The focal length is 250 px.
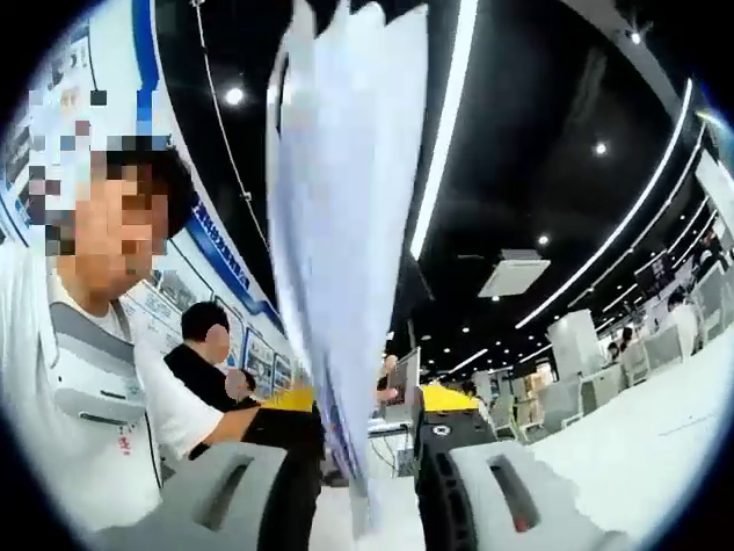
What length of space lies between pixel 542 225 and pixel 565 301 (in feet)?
10.039

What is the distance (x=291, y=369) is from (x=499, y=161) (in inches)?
185.28

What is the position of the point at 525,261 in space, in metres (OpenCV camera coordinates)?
(2.151, -0.195, 2.798)

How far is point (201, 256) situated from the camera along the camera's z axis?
1783 millimetres

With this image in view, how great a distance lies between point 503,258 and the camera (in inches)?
112.26

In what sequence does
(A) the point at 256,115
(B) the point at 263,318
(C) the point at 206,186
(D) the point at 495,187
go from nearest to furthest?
1. (A) the point at 256,115
2. (C) the point at 206,186
3. (D) the point at 495,187
4. (B) the point at 263,318

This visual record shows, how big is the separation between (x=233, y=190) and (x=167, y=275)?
1.180 meters

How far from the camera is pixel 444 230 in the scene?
2.880 meters

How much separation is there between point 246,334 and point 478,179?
3155 mm

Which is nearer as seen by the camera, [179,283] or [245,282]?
[179,283]

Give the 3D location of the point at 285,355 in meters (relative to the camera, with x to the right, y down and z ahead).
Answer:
(-1.485, 1.459, 4.115)

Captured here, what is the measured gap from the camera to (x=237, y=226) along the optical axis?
8.028 feet

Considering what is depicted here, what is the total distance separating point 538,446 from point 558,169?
9.450 ft

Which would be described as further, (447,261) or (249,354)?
(447,261)

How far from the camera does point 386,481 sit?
0.412 m

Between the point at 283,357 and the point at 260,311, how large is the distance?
1.323m

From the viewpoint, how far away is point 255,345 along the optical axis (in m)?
2.846

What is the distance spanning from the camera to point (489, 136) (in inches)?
71.87

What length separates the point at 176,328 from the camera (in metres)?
1.329

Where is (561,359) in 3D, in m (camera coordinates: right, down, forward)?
(5.335, 2.270, 4.795)

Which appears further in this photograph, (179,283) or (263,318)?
(263,318)

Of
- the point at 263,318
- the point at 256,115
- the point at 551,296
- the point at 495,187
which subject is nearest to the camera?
the point at 256,115

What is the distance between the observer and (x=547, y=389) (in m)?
1.890
